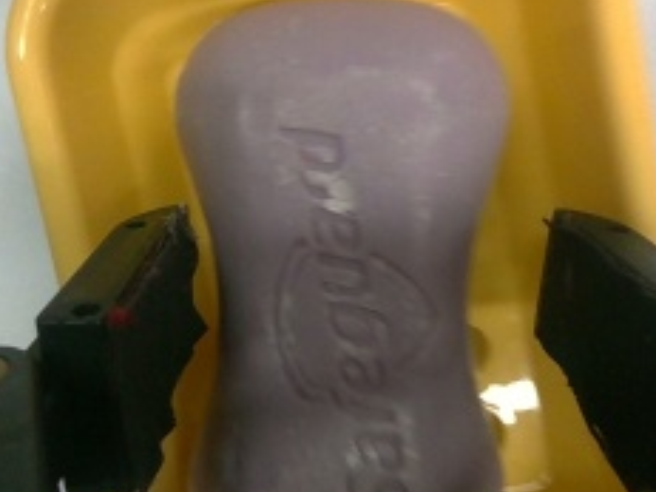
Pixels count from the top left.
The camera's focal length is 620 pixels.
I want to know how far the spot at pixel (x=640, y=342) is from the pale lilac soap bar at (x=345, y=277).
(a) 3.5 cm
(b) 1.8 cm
(a) 3.5 cm
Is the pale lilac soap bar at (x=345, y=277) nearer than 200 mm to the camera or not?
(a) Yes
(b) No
(a) Yes
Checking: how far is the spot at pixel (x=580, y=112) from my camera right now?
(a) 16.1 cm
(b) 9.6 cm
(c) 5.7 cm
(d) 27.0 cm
(b) 9.6 cm
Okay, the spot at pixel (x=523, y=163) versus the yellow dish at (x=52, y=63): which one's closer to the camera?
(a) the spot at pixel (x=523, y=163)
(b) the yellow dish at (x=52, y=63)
(b) the yellow dish at (x=52, y=63)
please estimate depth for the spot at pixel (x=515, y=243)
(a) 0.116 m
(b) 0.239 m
(a) 0.116 m
